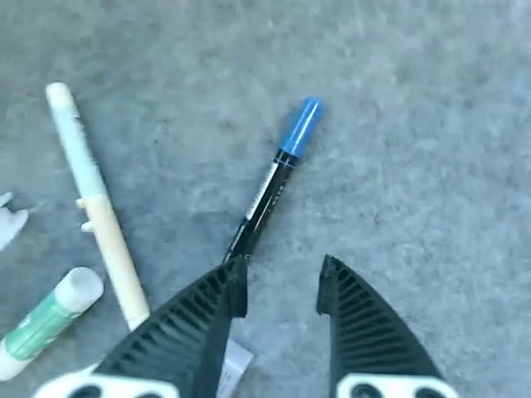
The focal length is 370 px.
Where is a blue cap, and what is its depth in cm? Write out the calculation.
Position in the image: (294, 144)
Edge pixels: (289, 152), (316, 98)
Span in the image = √((316 - 289)² + (152 - 98)²) = 60 px
Actual span ≈ 2.6 cm
Distance = focal length × actual span / span in the image = 370 × 2.6 / 60 = 16.0 cm
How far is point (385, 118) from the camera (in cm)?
16.2
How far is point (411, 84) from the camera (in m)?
0.159
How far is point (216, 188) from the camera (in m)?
0.184
